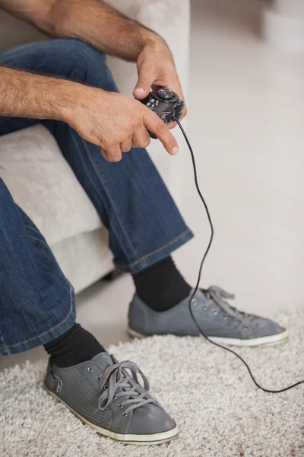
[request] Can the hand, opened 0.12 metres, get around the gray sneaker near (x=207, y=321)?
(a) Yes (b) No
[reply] (a) Yes
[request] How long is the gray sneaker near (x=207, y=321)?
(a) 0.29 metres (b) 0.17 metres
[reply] (a) 0.29 metres
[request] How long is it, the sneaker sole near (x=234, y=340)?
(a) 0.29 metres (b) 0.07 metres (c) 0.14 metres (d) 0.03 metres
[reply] (a) 0.29 metres
